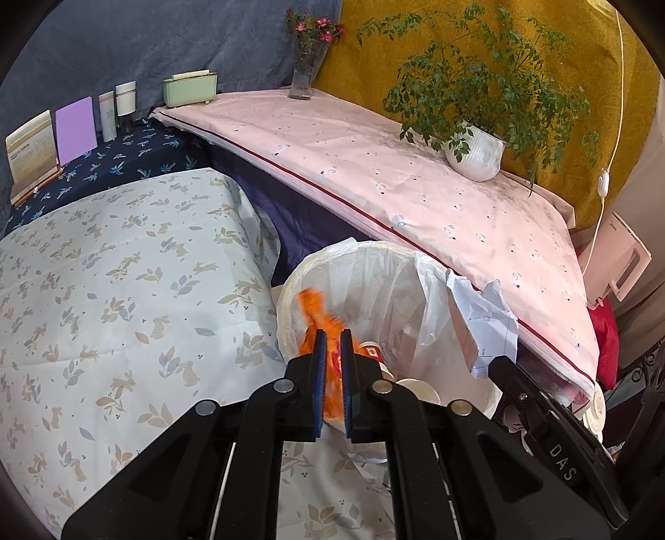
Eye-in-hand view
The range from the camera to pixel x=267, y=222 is 59.9 cm.
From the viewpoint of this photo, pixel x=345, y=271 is 33.0 cm away.
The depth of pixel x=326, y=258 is 29.3 cm.
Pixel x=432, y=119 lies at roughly 50.6 cm from the camera.
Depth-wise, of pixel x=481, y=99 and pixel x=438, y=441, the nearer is pixel x=438, y=441.
